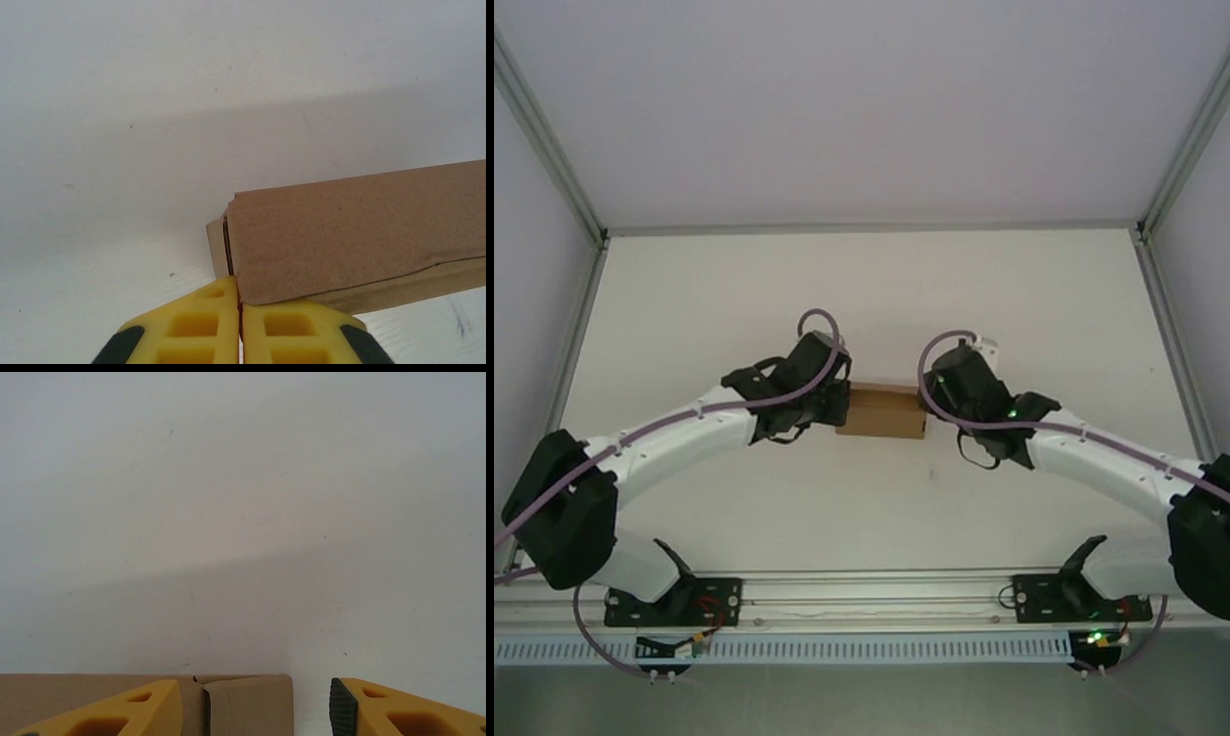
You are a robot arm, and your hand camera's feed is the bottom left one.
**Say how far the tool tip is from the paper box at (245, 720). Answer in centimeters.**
~4.5 cm

